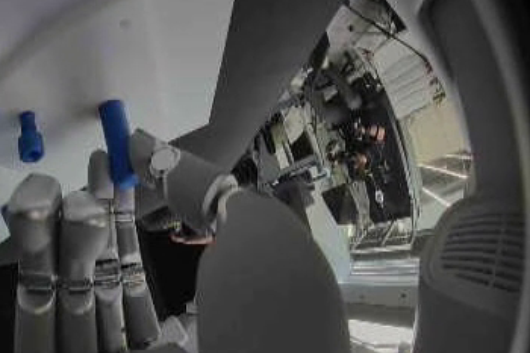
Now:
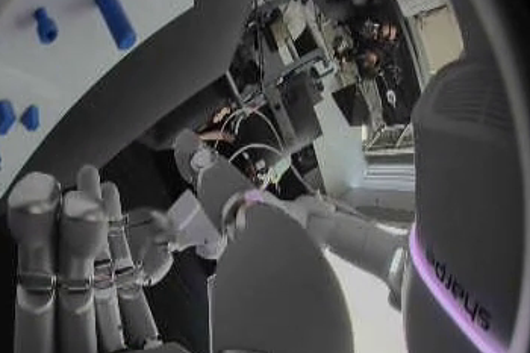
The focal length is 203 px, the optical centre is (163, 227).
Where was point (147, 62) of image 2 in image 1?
hidden
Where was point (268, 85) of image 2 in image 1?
[264, 185]
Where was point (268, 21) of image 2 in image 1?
[269, 124]
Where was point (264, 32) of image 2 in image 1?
[264, 134]
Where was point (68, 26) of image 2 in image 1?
[59, 140]
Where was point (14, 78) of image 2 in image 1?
out of view
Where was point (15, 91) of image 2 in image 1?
out of view
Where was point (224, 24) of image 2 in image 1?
[233, 140]
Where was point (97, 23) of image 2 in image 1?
[95, 138]
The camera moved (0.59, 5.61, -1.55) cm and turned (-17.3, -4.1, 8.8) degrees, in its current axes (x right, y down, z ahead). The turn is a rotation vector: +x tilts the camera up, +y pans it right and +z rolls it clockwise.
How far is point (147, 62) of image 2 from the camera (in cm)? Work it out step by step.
Same point in image 1: hidden, so can't triangulate
Depth: about 27.2 cm
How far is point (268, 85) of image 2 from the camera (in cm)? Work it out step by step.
Same point in image 1: (264, 185)
Lens distortion: too large to triangulate
Depth: about 100.1 cm
